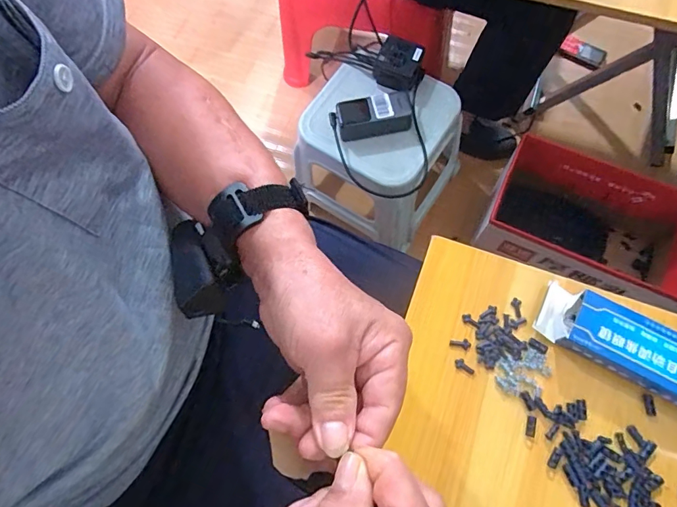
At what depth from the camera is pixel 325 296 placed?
246mm

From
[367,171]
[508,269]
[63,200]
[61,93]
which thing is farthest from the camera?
[367,171]

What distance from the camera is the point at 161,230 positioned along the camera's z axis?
0.312 metres

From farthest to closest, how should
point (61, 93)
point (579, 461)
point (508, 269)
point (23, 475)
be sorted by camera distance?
point (508, 269)
point (579, 461)
point (23, 475)
point (61, 93)

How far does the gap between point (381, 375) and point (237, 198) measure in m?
0.144

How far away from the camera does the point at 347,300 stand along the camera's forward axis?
0.248 meters

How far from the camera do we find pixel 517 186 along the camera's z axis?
3.289 feet

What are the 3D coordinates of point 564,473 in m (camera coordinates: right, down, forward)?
(0.204, 0.198, 0.391)

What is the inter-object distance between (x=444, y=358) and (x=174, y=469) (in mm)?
271

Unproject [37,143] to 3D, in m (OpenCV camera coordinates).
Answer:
(-0.138, -0.051, 0.202)

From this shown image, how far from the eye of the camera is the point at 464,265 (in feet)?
1.515

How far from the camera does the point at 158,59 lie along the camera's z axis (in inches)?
12.80

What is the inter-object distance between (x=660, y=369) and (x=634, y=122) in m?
0.999

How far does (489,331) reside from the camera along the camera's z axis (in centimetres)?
44.0

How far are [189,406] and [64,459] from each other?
0.134 metres

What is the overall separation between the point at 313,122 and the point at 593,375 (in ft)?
2.038

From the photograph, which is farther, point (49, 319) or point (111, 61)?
point (111, 61)

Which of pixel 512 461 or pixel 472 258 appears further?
pixel 472 258

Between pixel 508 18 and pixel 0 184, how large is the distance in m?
0.851

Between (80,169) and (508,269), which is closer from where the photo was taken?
(80,169)

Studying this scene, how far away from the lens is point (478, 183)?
1.057 metres

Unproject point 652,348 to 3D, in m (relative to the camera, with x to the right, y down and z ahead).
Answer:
(0.288, 0.086, 0.392)

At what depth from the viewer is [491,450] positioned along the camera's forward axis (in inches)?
15.88
